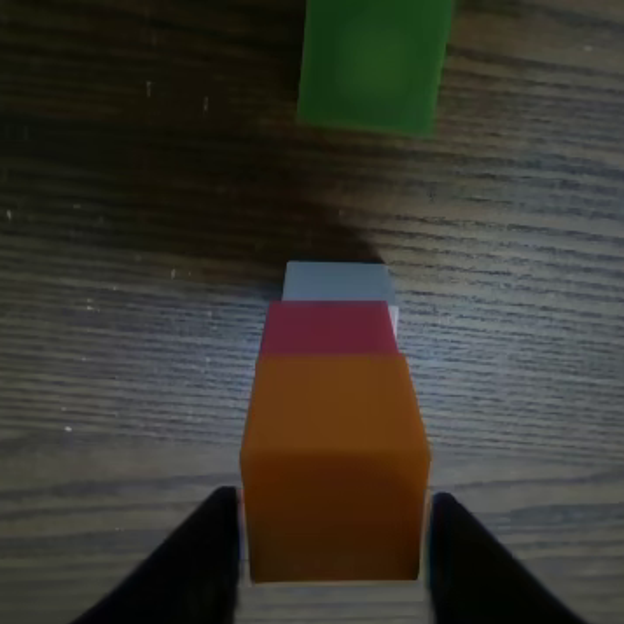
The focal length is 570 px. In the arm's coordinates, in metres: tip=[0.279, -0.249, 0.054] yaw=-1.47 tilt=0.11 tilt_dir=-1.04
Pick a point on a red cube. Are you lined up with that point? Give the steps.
Red cube: pixel (331, 329)
Spot straight below the gripper: (327, 525)
Error right in the image ≈ 0.002 m
Error up in the image ≈ 0.025 m
Image right, in the arm's axes = (cos(yaw), sin(yaw)) = (cos(-1.47), sin(-1.47)) = (0.101, -0.995)
Image up, in the arm's axes = (-sin(yaw), cos(yaw)) = (0.995, 0.101)
Move = error right × image right + error up × image up = 0.002 × (0.101, -0.995) + 0.025 × (0.995, 0.101) = (0.025, 0.001) m
Target = tip + move = (0.279, -0.249) + (0.025, 0.001) = (0.304, -0.248) m
Distance to move = √(0.025² + 0.001²) = 0.025 m
Lined up (within 0.02 m)? 0.025 ≥ 0.02, so no
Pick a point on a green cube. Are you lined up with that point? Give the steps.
Green cube: pixel (374, 63)
Spot straight below the gripper: (327, 525)
Error right in the image ≈ 0.010 m
Error up in the image ≈ 0.072 m
Image right, in the arm's axes = (cos(yaw), sin(yaw)) = (cos(-1.47), sin(-1.47)) = (0.101, -0.995)
Image up, in the arm's axes = (-sin(yaw), cos(yaw)) = (0.995, 0.101)
Move = error right × image right + error up × image up = 0.010 × (0.101, -0.995) + 0.072 × (0.995, 0.101) = (0.073, -0.003) m
Target = tip + move = (0.279, -0.249) + (0.073, -0.003) = (0.352, -0.252) m
Distance to move = √(0.073² + (-0.003)²) = 0.073 m
Lined up (within 0.02 m)? 0.073 ≥ 0.02, so no
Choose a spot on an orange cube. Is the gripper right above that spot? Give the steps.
Orange cube: pixel (334, 458)
Spot straight below the gripper: (327, 525)
Error right in the image ≈ 0.001 m
Error up in the image ≈ 0.020 m
Image right, in the arm's axes = (cos(yaw), sin(yaw)) = (cos(-1.47), sin(-1.47)) = (0.101, -0.995)
Image up, in the arm's axes = (-sin(yaw), cos(yaw)) = (0.995, 0.101)
Move = error right × image right + error up × image up = 0.001 × (0.101, -0.995) + 0.020 × (0.995, 0.101) = (0.020, 0.001) m
Target = tip + move = (0.279, -0.249) + (0.020, 0.001) = (0.299, -0.248) m
Distance to move = √(0.020² + 0.001²) = 0.02002 m
Lined up (within 0.02 m)? 0.02002 ≥ 0.02, so no
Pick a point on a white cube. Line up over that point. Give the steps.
White cube: pixel (339, 278)
Spot straight below the gripper: (327, 525)
Error right in the image ≈ 0.005 m
Error up in the image ≈ 0.024 m
Image right, in the arm's axes = (cos(yaw), sin(yaw)) = (cos(-1.47), sin(-1.47)) = (0.101, -0.995)
Image up, in the arm's axes = (-sin(yaw), cos(yaw)) = (0.995, 0.101)
Move = error right × image right + error up × image up = 0.005 × (0.101, -0.995) + 0.024 × (0.995, 0.101) = (0.024, -0.003) m
Target = tip + move = (0.279, -0.249) + (0.024, -0.003) = (0.303, -0.252) m
Distance to move = √(0.024² + (-0.003)²) = 0.024 m
Lined up before moving (within 0.02 m)? 0.024 ≥ 0.02, so no
